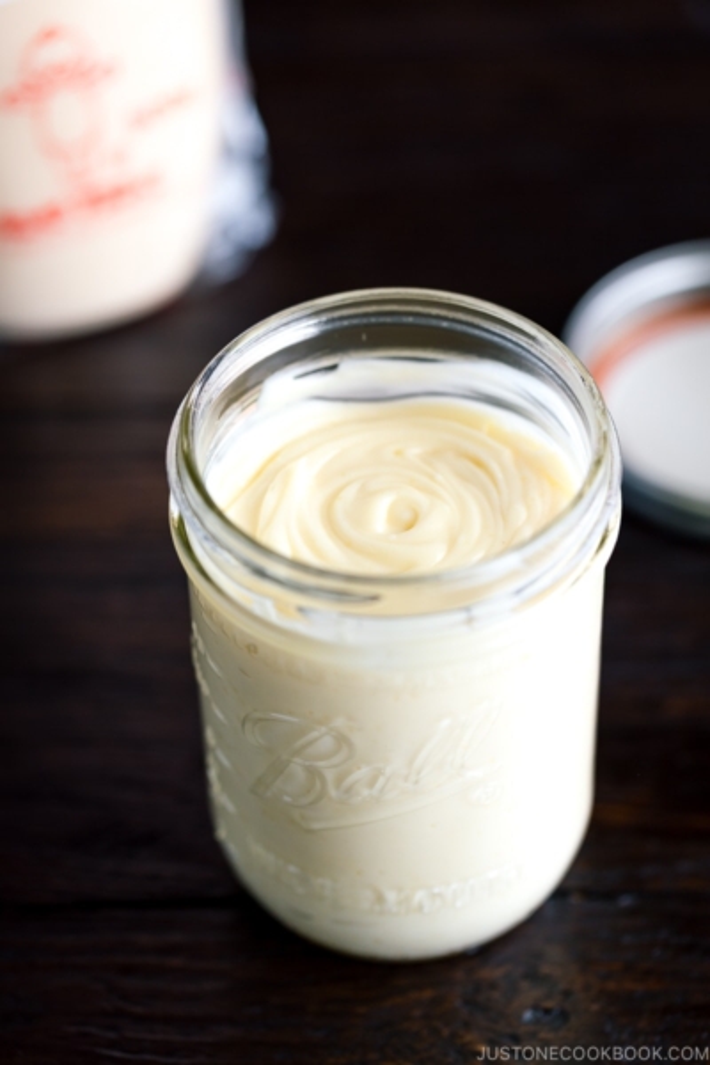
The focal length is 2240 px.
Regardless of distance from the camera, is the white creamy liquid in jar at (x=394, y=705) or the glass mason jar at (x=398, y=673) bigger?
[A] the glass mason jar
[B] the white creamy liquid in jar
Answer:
A
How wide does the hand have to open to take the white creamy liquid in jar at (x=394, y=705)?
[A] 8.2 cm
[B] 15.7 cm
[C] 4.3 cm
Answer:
A
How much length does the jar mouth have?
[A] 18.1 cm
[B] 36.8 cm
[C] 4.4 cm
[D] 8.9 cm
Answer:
D
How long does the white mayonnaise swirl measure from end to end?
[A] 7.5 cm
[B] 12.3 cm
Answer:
A
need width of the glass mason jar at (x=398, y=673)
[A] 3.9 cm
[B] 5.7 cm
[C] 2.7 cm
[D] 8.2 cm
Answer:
D
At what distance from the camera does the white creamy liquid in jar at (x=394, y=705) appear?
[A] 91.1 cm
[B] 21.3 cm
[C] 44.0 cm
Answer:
C
